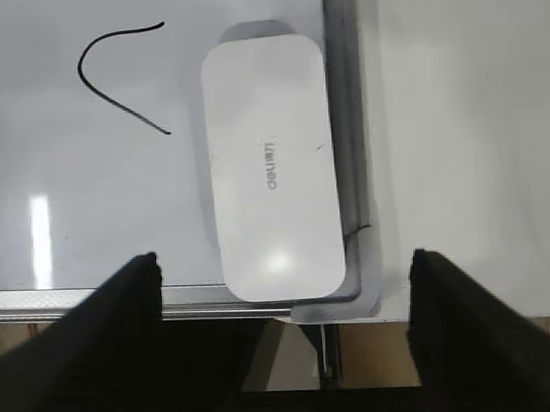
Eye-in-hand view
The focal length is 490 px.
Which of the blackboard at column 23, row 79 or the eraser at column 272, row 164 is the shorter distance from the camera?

It looks like the eraser is nearer.

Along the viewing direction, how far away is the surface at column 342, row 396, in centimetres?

Somewhere near 29.0 cm.

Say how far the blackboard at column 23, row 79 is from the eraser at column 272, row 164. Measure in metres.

0.160 m

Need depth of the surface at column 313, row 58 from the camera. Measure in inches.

The depth is 9.2 in.

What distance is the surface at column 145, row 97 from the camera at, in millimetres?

I'd estimate 276 mm.

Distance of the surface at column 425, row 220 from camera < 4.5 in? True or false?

False

